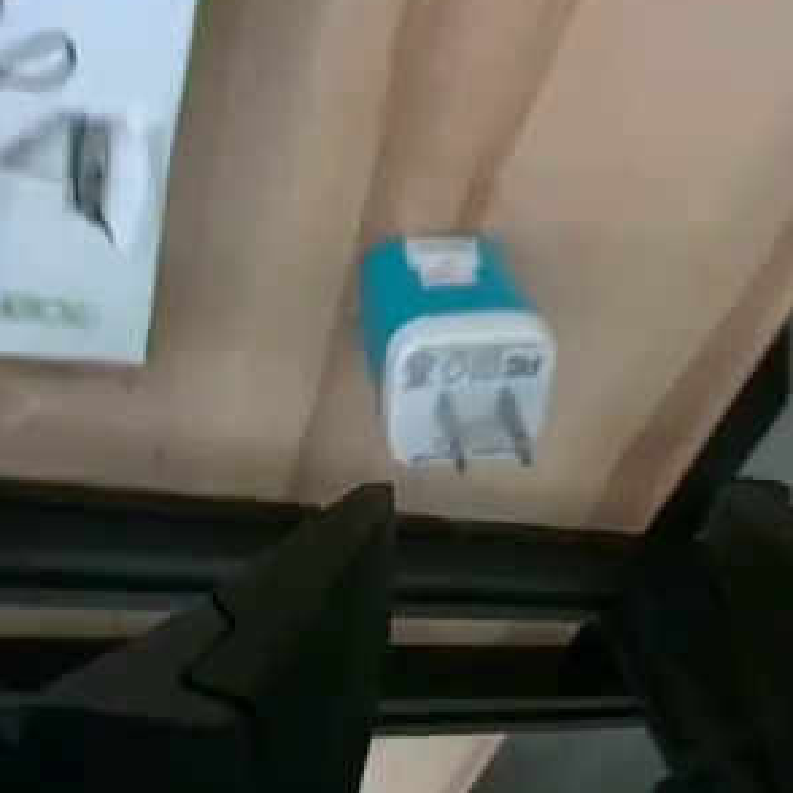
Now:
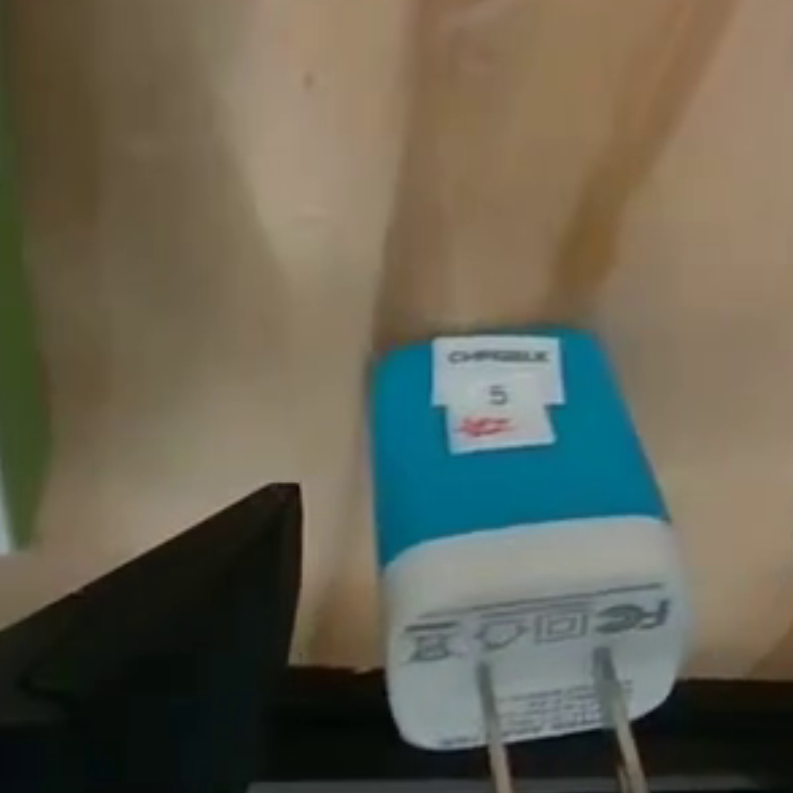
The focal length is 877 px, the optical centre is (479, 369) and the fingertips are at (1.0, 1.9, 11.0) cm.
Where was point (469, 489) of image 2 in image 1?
[433, 302]
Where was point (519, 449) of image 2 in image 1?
[459, 285]
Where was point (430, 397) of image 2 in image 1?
[406, 265]
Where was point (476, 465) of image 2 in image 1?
[436, 291]
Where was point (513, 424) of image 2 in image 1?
[455, 275]
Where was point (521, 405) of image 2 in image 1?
[459, 267]
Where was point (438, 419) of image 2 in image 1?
[413, 273]
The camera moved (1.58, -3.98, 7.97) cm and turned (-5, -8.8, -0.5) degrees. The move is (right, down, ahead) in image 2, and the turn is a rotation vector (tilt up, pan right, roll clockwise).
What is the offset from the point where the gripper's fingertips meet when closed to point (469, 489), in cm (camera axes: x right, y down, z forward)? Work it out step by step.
Match in image 1: (433, 302)
Lens distortion: small
Without the rotation = (433, 302) rotated by (5, 8.8, 0.5) degrees = (569, 224)
Shift in y = 224 − 489 = -265 px
Pixels from centre = 224 − 369 = -145 px
Depth = (focal length × move down − pixels from centre × move ahead) / shift = (877 × (-3.98) − (-145) × 7.97) / (-265) = (-3490.46 − (-1155.65)) / (-265) = -2334.81 / (-265) = 8.8 cm
Right of the camera = (x − centre x) × depth / focal length = (469 − 479) × 8.8 / 877 = -0.1 cm
Down from the camera = (y − centre y) × depth / focal length = (489 − 369) × 8.8 / 877 = 1.2 cm
From the fingertips = (right, down, depth) − fingertips = (-0.1, 1.2, 8.8) − (1.0, 1.9, 11.0) = (-1.1, -0.7, -2.2) cm
Between the fingers? maybe
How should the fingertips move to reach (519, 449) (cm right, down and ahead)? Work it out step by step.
Match in image 1: (459, 285)
Lens distortion: small
Without the rotation = (459, 285) rotated by (5, 8.8, 0.5) degrees = (596, 206)
Shift in y = 206 − 449 = -243 px
Pixels from centre = 206 − 369 = -163 px
Depth = (focal length × move down − pixels from centre × move ahead) / shift = (877 × (-3.98) − (-163) × 7.97) / (-243) = (-3490.46 − (-1299.11)) / (-243) = -2191.35 / (-243) = 9.0 cm
Right of the camera = (x − centre x) × depth / focal length = (519 − 479) × 9.0 / 877 = 0.4 cm
Down from the camera = (y − centre y) × depth / focal length = (449 − 369) × 9.0 / 877 = 0.8 cm
From the fingertips = (right, down, depth) − fingertips = (0.4, 0.8, 9.0) − (1.0, 1.9, 11.0) = (-0.6, -1.1, -2.0) cm
Between the fingers? maybe
